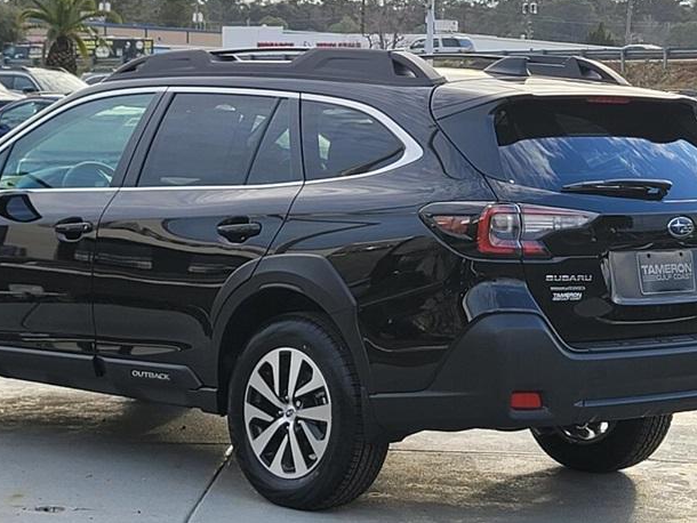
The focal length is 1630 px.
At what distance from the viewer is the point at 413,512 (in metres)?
6.75

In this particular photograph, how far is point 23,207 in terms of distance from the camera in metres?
7.69

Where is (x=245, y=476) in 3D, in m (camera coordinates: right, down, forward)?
(-0.45, 0.93, 7.04)

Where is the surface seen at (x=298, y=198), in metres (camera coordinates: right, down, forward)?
(-0.20, -0.26, 6.66)

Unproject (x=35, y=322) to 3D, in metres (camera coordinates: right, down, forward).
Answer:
(-1.46, 0.28, 7.58)

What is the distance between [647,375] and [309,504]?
1441 mm

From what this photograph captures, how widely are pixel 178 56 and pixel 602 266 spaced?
2.50 meters

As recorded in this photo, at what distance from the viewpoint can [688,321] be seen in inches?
253

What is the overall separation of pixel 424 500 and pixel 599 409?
113 centimetres

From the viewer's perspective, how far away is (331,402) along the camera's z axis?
252 inches

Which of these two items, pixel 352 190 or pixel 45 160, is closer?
pixel 352 190

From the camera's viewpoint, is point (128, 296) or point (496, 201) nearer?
point (496, 201)

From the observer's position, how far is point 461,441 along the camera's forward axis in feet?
26.8

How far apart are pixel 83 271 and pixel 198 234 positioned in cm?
72

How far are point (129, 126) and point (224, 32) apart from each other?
72797 millimetres

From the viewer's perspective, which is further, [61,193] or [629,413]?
[61,193]

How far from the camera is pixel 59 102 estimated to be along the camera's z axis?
790 cm

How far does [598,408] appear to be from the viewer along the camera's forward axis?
242 inches

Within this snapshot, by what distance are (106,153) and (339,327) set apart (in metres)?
1.76

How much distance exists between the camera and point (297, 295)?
660 cm

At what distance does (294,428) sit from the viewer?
659 cm
